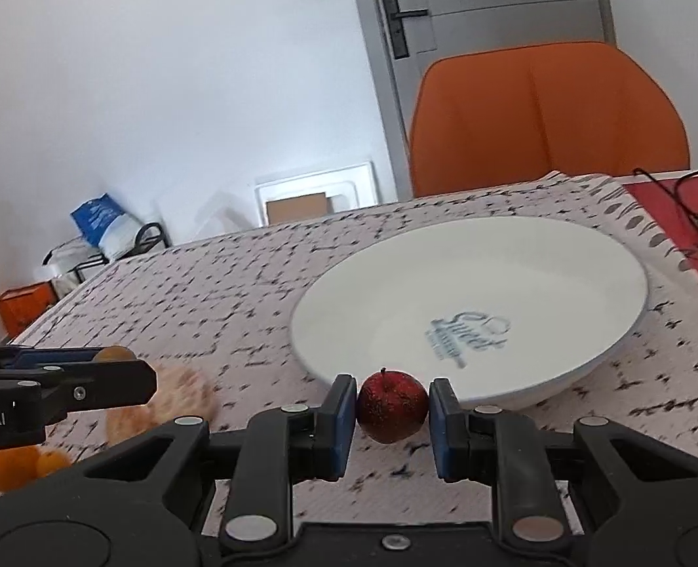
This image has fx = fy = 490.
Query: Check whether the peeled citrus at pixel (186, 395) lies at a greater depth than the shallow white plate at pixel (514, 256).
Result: no
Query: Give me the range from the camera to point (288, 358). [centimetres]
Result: 31.9 centimetres
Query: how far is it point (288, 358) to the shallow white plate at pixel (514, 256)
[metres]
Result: 0.168 metres
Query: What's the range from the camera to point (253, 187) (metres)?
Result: 1.869 metres
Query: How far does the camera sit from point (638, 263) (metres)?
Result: 0.238 metres
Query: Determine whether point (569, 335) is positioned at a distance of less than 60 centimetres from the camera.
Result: yes
